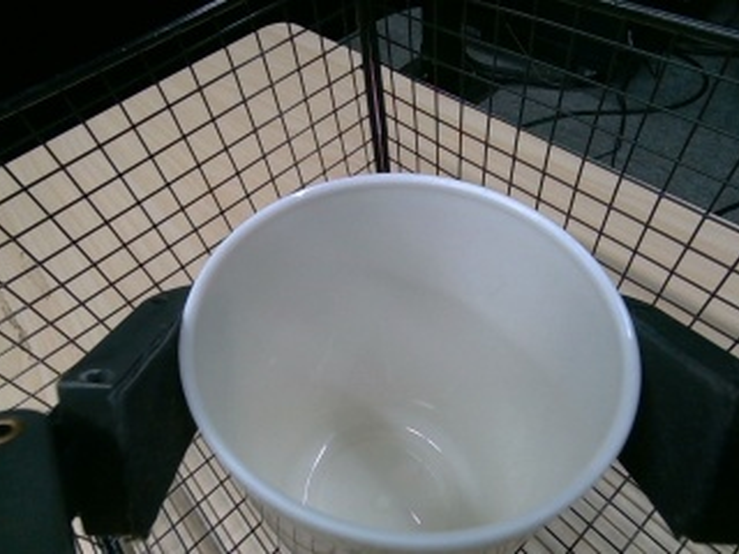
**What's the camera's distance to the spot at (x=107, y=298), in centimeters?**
30.1 cm

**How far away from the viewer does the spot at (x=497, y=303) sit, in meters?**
0.096 m

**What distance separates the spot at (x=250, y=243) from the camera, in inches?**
3.3 in

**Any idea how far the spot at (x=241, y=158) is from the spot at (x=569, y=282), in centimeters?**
32.8 cm

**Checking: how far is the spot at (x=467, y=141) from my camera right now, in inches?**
13.9 in

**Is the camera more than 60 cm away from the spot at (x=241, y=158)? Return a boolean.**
false

